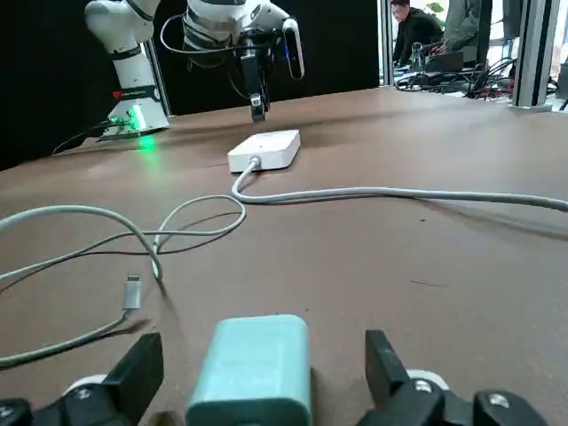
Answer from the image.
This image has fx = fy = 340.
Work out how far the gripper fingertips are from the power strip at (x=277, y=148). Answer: 0.354 metres
